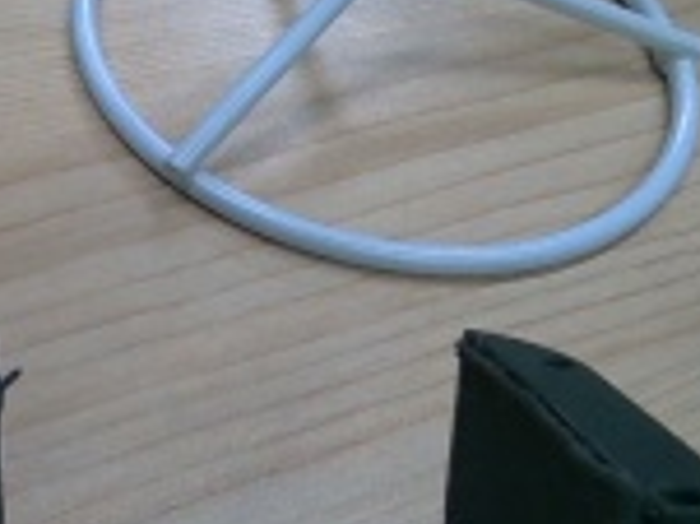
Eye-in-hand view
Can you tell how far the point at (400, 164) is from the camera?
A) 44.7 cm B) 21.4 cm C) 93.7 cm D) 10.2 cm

B

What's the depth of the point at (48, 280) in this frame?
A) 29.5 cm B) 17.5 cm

B

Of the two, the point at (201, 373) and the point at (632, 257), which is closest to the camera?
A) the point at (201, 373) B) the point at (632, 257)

A

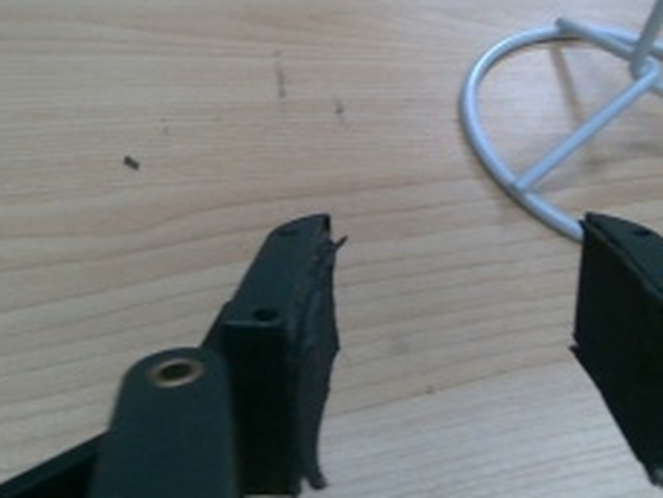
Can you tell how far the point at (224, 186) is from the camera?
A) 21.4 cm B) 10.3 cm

A

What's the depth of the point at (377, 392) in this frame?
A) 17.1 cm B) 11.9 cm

A

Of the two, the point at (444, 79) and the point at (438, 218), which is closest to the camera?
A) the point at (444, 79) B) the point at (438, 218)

B

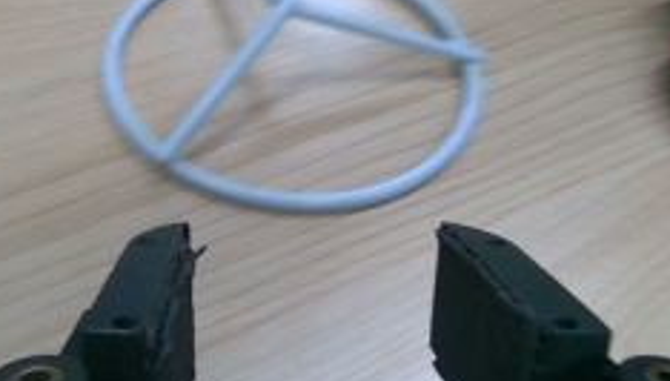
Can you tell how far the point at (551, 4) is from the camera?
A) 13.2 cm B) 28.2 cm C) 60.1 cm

B

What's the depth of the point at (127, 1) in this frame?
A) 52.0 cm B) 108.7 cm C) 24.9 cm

C

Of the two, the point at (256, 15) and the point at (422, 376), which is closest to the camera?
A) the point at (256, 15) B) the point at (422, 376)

B

